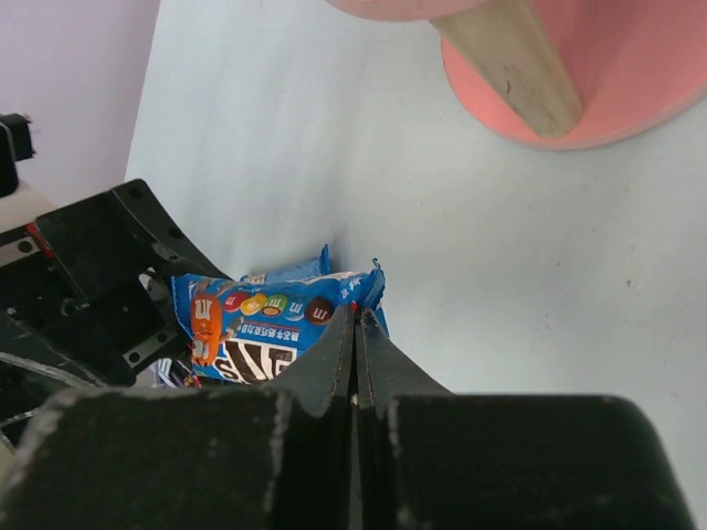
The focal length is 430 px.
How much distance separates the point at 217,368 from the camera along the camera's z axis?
0.595 ft

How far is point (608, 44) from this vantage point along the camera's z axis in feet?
0.78

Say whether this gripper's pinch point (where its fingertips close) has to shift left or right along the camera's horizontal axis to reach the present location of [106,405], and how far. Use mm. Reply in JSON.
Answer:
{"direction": "left", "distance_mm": 19}

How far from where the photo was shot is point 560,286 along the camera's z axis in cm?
27.3

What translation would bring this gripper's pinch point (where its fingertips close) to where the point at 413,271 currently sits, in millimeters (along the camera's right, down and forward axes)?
(45, -14, 190)

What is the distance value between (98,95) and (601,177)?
2.254 feet

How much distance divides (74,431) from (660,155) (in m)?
0.30

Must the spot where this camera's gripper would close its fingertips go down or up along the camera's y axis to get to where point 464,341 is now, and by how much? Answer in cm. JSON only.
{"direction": "down", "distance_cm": 3.7}

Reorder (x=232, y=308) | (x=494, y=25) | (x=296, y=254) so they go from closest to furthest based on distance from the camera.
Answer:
1. (x=494, y=25)
2. (x=232, y=308)
3. (x=296, y=254)

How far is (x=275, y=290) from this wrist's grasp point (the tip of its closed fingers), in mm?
43

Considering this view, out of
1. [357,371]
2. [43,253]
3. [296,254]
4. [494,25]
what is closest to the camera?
[357,371]

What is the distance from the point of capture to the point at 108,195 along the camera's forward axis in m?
0.25

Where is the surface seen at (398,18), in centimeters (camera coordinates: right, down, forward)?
(1.3, -7.9, 13.5)

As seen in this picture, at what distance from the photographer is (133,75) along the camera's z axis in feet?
2.17

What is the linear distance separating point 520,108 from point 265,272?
30.5cm

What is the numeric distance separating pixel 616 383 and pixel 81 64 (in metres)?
0.75

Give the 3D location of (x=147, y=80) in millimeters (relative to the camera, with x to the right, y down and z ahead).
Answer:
(-312, -277, 632)

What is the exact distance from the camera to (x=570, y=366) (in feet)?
0.88

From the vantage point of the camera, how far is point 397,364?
94 millimetres

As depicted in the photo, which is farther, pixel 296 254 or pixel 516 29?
pixel 296 254

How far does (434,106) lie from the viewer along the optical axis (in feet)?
1.10

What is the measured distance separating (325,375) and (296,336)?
74 millimetres

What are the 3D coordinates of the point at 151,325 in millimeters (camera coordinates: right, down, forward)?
(-125, 35, 260)

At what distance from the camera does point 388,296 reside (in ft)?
1.16

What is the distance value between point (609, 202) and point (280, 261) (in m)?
0.29

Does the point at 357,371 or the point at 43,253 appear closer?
the point at 357,371

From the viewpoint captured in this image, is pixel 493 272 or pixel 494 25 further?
pixel 493 272
